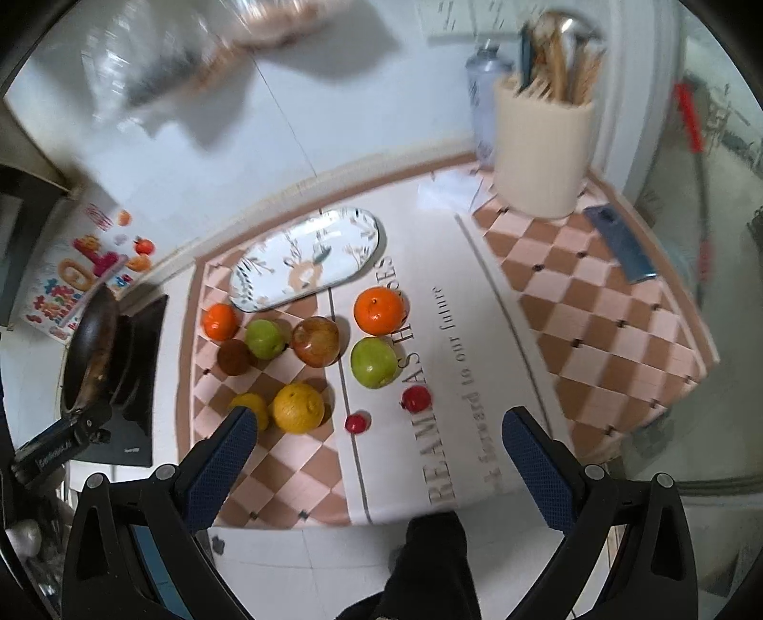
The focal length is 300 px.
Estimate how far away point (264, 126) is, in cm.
39.9
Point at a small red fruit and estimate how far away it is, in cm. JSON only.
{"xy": [417, 399], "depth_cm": 31.9}
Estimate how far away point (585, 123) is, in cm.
23.8
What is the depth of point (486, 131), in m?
0.410
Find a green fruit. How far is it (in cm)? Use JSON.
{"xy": [372, 358], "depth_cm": 33.2}
